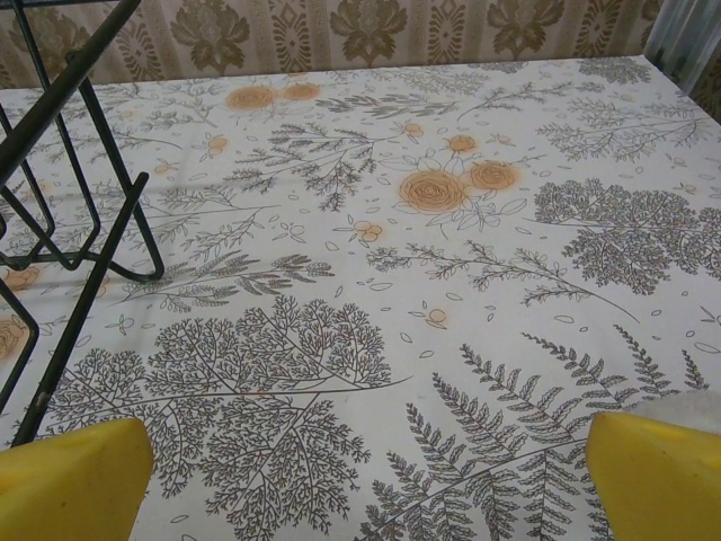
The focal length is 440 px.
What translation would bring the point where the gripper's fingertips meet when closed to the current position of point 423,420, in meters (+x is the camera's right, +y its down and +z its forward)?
(0.022, 0.025, 0.082)

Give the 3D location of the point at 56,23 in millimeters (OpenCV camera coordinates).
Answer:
(-268, -215, 380)

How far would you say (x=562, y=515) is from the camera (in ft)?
0.50

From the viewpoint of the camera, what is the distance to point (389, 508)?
15.5cm

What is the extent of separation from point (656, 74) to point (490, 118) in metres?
0.16

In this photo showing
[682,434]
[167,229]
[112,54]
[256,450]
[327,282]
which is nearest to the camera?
[682,434]

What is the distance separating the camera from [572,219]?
0.816 ft

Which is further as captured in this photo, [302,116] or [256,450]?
[302,116]

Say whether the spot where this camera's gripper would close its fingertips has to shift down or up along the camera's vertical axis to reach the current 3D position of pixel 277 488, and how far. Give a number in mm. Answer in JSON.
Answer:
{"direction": "down", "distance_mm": 44}

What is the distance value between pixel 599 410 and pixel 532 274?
0.07 m

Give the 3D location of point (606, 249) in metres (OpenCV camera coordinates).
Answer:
(0.129, -0.011, 0.233)

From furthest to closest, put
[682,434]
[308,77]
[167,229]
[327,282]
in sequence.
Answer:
[308,77]
[167,229]
[327,282]
[682,434]

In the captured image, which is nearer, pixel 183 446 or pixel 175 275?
pixel 183 446

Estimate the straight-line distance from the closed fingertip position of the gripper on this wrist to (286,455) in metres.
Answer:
0.09

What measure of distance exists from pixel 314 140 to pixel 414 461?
0.23 m

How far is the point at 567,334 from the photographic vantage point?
19.9 centimetres

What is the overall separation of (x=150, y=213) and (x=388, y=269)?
0.15 metres

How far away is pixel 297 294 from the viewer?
0.22 meters

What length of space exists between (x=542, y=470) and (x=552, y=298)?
3.29 inches

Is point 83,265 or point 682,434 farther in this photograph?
point 83,265

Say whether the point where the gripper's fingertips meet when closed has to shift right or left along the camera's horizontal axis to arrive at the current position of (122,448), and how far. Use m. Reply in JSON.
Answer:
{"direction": "left", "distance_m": 0.048}

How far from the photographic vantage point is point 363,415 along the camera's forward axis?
17.7 cm

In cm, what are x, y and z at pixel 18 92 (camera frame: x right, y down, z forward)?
(-29.7, -15.2, 37.4)

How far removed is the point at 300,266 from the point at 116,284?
96 mm

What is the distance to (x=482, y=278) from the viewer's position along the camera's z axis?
0.22 m

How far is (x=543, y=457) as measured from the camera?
0.16 metres

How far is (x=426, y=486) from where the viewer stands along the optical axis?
0.521 ft
